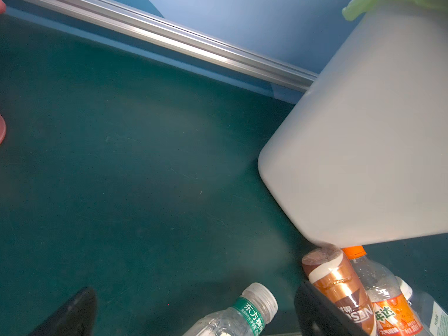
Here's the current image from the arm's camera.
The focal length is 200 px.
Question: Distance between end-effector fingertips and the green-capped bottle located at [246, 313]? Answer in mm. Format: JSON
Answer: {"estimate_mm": 167}

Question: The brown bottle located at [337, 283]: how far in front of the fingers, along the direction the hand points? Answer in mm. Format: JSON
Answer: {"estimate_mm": 103}

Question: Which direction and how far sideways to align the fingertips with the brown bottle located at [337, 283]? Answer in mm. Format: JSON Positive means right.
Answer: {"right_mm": 186}

